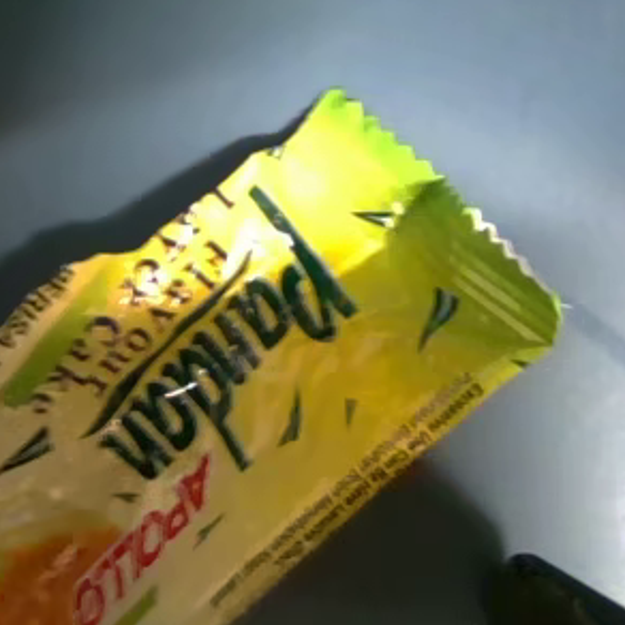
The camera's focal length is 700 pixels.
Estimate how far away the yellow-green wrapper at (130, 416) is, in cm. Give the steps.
True span ≈ 4.8 cm
Endpoints: (28, 296), (273, 582)
Span in pixels = sqrt((273 - 28)^2 + (582 - 296)^2) = 377 px
Depth = focal length * true span / span in pixels = 700 * 4.8 / 377 = 8.9 cm
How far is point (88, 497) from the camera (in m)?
0.094
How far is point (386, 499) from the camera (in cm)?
10.3
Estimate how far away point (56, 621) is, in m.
0.096
